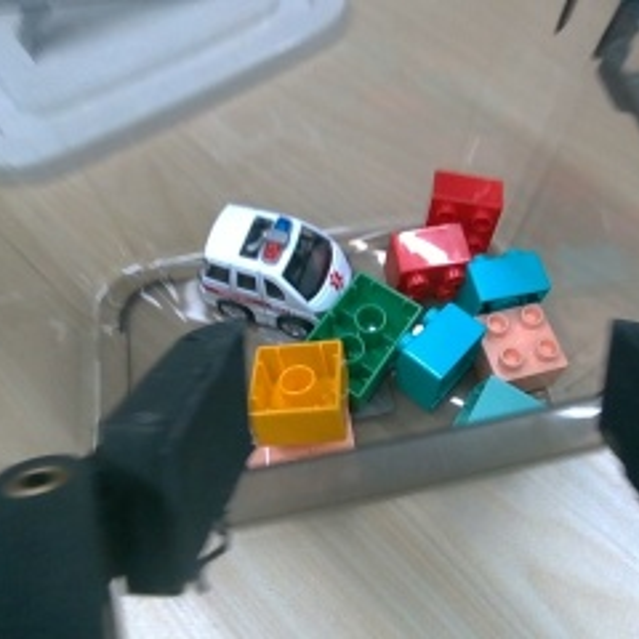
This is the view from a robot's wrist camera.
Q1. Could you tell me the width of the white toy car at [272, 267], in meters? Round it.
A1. 0.06 meters

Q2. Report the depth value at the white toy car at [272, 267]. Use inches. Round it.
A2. 9 inches

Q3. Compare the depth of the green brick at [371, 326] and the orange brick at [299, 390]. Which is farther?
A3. the green brick

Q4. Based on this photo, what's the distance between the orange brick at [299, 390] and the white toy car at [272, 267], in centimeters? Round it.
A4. 5 centimeters

